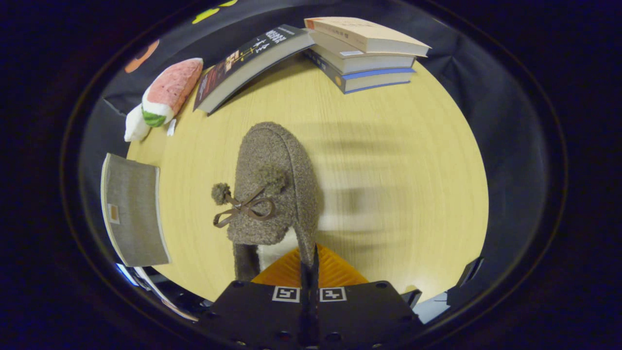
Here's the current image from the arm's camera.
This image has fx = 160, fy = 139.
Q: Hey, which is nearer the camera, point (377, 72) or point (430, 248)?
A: point (430, 248)
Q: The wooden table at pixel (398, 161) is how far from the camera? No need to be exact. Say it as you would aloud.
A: twenty centimetres
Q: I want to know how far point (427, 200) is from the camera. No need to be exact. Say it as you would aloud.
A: eighteen centimetres
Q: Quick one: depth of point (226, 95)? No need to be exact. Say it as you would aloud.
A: twenty-two centimetres
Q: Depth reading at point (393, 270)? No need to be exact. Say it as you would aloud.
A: sixteen centimetres
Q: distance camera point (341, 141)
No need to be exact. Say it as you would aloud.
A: twenty-one centimetres
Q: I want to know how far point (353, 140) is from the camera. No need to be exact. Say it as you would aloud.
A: twenty-one centimetres
